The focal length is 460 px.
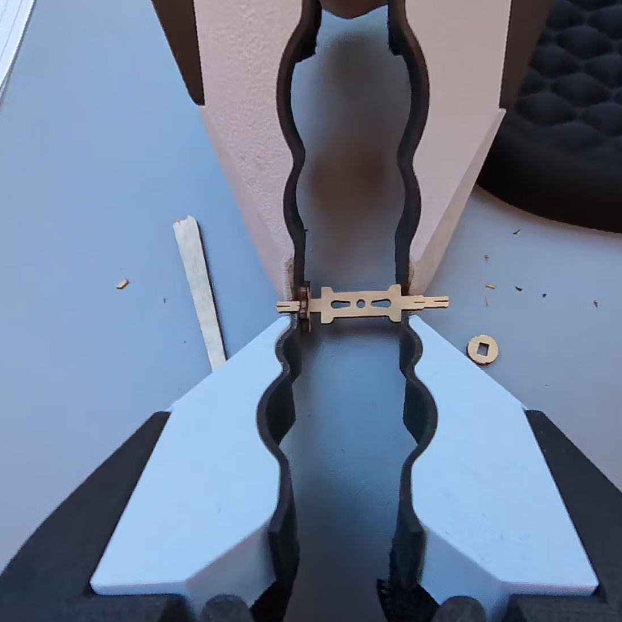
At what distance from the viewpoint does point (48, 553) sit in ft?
0.223

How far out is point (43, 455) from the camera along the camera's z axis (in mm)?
153

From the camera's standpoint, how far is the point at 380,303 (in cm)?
15.7

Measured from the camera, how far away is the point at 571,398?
137 mm

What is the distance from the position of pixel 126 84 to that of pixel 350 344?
0.148 meters

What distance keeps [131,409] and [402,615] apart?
10.6 centimetres

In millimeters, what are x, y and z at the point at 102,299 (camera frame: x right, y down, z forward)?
(-73, -2, 173)

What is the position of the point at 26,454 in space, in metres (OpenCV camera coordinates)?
(-0.091, 0.049, 0.154)

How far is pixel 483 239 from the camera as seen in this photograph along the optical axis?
16.3 centimetres

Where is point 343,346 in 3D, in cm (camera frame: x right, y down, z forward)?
(1.2, 1.4, 15.4)

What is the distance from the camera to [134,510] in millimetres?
73

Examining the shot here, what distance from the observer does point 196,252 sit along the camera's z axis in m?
0.172

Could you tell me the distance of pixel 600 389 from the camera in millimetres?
137

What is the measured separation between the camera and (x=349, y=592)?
12.4 cm
